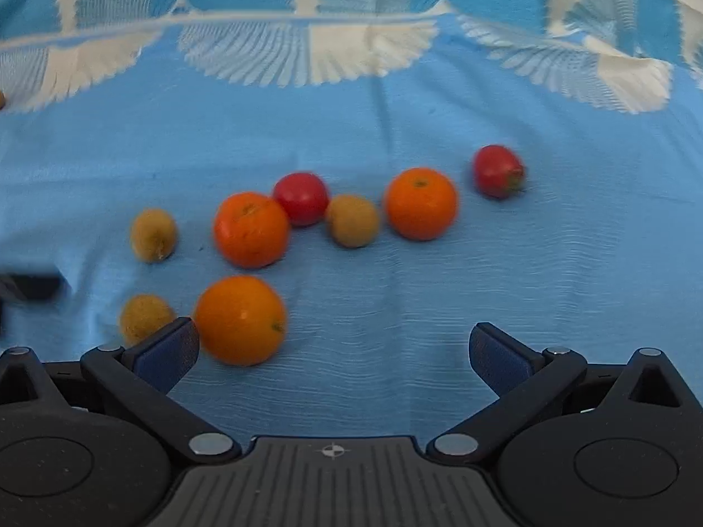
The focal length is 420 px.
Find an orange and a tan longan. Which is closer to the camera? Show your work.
Orange: at (238, 315), depth ≈ 15.5 cm
Tan longan: at (155, 230), depth ≈ 19.4 cm
Depths: 15.5 < 19.4
Closer to the camera: orange
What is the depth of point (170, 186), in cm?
24.3
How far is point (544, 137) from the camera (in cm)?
27.2
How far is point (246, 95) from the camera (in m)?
0.306
